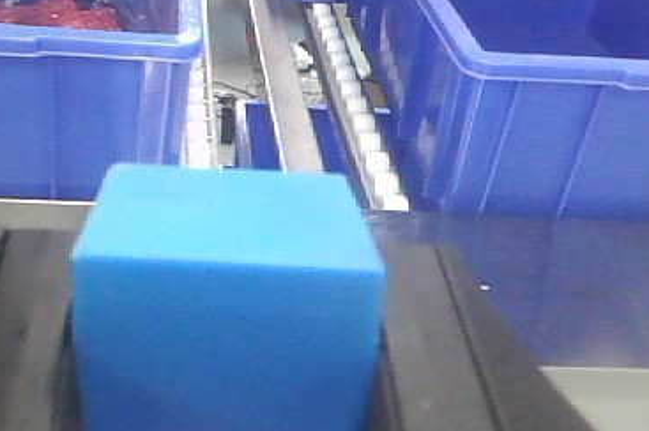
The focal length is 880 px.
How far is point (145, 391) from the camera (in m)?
0.099
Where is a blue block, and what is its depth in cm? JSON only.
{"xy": [227, 287], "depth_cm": 9.1}
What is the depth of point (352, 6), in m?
1.096
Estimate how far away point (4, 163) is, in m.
0.678
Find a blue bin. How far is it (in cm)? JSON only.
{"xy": [577, 66], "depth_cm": 64.5}
